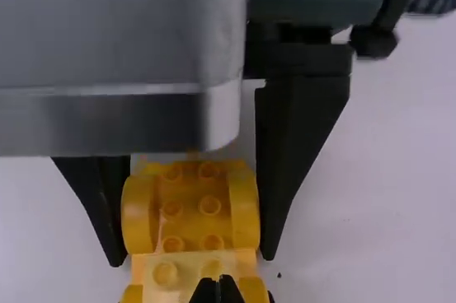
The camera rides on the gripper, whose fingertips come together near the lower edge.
Under 1.5 cm from my fingertips to the pale yellow block at pixel (189, 281)?
no
